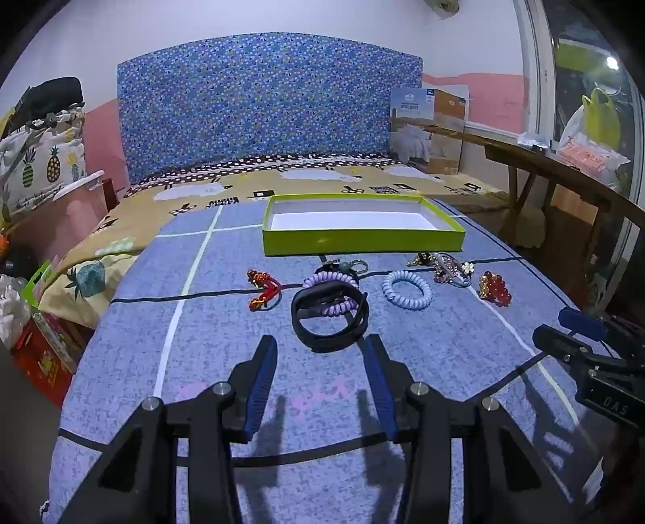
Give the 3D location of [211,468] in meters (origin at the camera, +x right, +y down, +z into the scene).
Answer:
(-0.027, 0.048, 0.044)

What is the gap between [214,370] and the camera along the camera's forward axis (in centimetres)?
15.8

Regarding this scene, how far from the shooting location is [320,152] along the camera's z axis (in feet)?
4.530

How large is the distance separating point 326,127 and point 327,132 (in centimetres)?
3.8

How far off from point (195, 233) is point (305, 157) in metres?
1.148

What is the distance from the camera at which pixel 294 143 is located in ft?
4.278

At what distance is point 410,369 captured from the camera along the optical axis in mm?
162

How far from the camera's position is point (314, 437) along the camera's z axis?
0.121 m

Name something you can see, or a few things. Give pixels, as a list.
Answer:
- black band [329, 319]
- purple coil tie [327, 276]

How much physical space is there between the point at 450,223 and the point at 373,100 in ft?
4.555

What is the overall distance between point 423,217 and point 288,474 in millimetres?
438

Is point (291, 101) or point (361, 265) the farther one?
point (291, 101)

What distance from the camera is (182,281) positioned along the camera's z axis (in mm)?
248

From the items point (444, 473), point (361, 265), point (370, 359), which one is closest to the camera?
point (444, 473)

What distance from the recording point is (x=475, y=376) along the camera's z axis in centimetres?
15.0

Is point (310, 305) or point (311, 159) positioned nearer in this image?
point (310, 305)

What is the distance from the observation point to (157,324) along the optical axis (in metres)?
0.188

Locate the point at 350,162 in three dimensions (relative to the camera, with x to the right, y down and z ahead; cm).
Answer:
(17.4, -63.8, 127.5)
